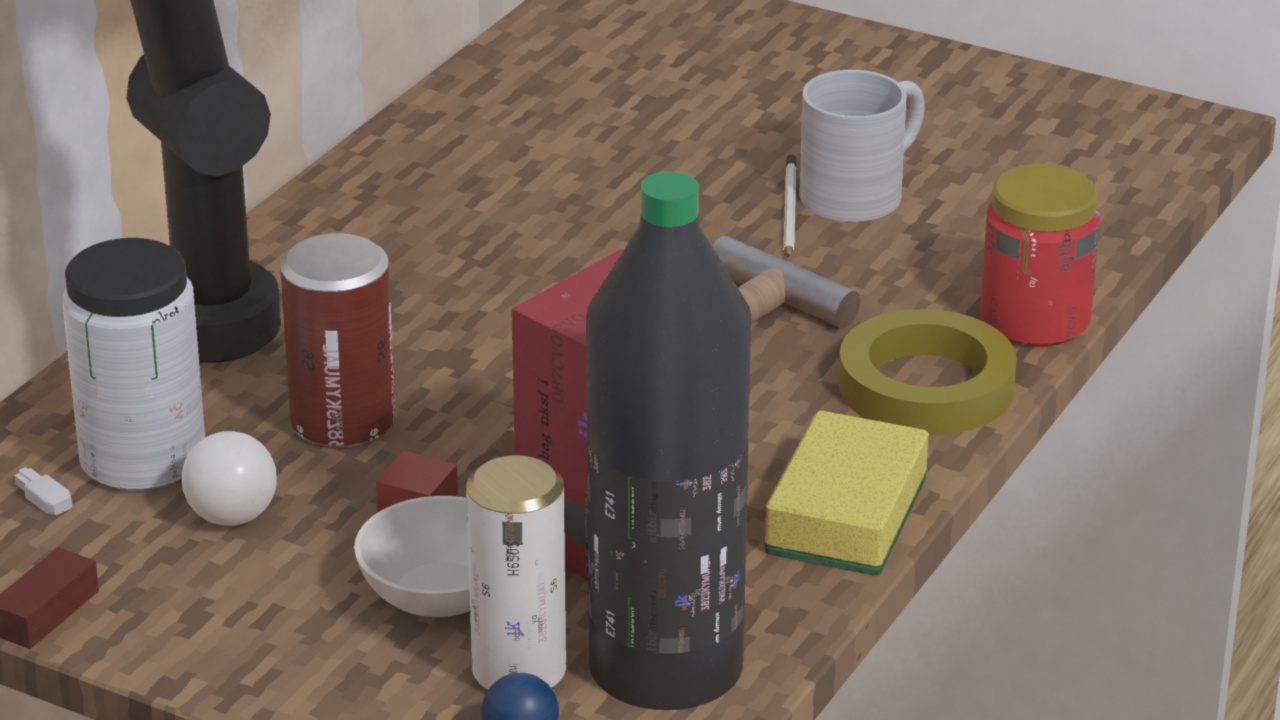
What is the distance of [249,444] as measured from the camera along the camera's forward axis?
1976mm

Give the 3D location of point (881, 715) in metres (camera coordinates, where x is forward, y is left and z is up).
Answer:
(2.918, -0.213, -0.314)

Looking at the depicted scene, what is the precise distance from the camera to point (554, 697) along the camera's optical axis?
1807 mm

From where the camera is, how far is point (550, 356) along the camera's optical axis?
6.194ft

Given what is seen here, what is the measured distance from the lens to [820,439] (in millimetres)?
2013

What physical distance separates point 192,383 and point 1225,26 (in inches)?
33.68

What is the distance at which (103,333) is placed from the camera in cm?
196.2

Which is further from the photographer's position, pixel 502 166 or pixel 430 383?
pixel 502 166

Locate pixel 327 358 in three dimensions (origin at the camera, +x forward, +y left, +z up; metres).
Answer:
(2.028, 0.192, 0.001)

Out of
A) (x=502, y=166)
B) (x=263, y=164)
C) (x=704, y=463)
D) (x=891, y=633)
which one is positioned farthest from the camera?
(x=891, y=633)

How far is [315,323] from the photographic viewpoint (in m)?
2.016

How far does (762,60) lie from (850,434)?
570 mm

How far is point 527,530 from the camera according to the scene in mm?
1791

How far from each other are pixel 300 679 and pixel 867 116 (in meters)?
0.633

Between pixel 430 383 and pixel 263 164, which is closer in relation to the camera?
pixel 430 383

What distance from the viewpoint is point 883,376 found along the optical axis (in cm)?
209.5

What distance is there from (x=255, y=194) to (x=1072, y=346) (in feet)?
2.300
